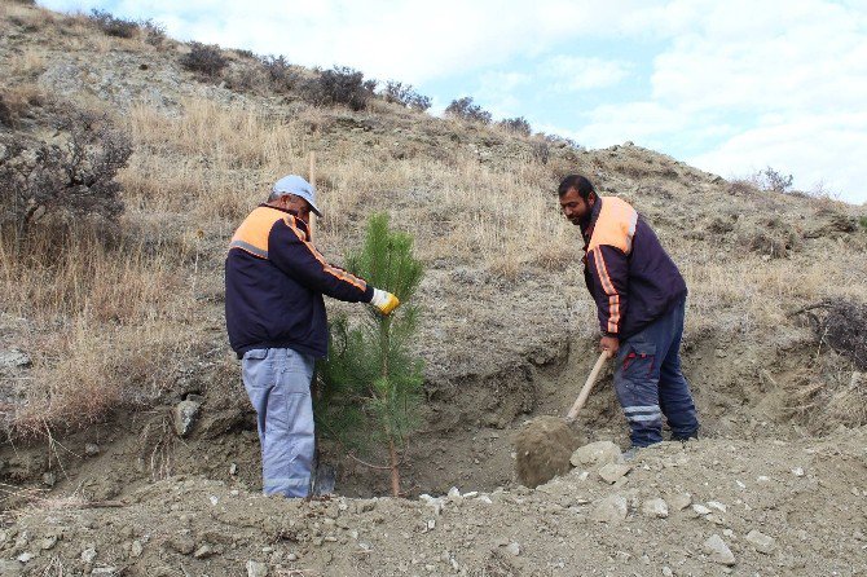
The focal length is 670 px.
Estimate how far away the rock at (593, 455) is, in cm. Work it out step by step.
Opposite edges: (570, 461), (621, 450)
Real size: about 29.8 cm
Size in pixels = sqrt((621 - 570)^2 + (461 - 450)^2) = 52 px
Depth = focal length * real size / size in pixels = 670 * 29.8 / 52 = 384.0 cm
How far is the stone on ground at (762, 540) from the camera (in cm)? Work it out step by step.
Opposite edges: (745, 535), (775, 549)
Real size: about 14.7 cm
Size in pixels = sqrt((775 - 745)^2 + (549 - 535)^2) = 33 px
Depth = focal length * real size / size in pixels = 670 * 14.7 / 33 = 298.5 cm
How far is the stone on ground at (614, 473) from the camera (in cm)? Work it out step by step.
Opposite edges: (600, 479), (627, 465)
Real size: about 16.0 cm
Size in pixels = sqrt((627 - 600)^2 + (479 - 465)^2) = 30 px
Depth = focal length * real size / size in pixels = 670 * 16.0 / 30 = 357.3 cm
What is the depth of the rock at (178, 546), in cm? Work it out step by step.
Opposite edges: (164, 544), (195, 544)
Real size: about 12.0 cm
Size in pixels = 195 - 164 = 31 px
Depth = focal length * real size / size in pixels = 670 * 12.0 / 31 = 259.4 cm
